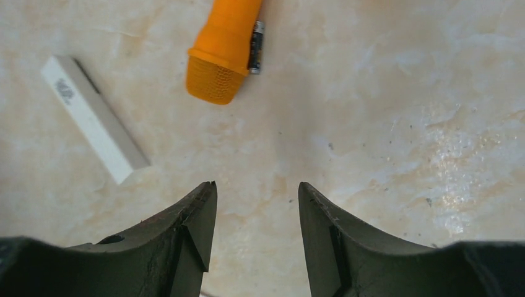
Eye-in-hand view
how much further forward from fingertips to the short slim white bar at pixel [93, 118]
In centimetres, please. about 11.8 cm
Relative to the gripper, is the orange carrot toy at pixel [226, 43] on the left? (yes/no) yes
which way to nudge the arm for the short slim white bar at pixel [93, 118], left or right left
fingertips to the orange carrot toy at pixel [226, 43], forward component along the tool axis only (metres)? about 0.108 m
